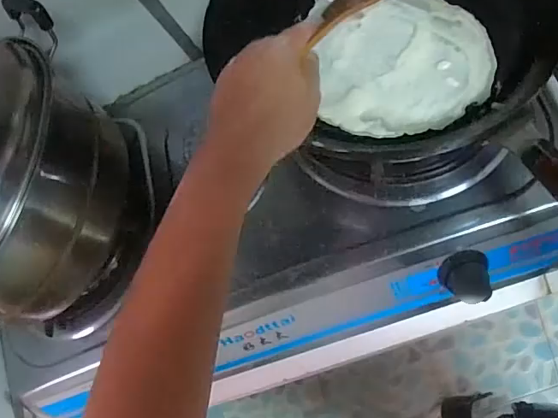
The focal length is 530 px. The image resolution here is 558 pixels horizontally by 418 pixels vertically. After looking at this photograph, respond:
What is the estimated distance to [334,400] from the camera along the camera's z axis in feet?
4.182

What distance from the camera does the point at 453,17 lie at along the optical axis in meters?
0.496

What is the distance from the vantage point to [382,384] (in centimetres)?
124.4

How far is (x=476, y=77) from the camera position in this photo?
46.7cm

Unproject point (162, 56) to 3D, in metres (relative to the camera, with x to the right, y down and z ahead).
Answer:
(-0.166, -0.223, 0.724)

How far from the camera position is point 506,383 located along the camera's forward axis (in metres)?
1.158

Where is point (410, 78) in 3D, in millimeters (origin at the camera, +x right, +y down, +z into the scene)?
(121, -131, 493)

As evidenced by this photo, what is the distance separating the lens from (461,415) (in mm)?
404

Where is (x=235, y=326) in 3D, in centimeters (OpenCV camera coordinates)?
(-4.6, 12.1, 54.4)

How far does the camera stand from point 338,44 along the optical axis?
52.9 cm

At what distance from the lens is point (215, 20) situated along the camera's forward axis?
1.564ft

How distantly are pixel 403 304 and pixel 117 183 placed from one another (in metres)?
0.319

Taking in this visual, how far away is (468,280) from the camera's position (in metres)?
0.485
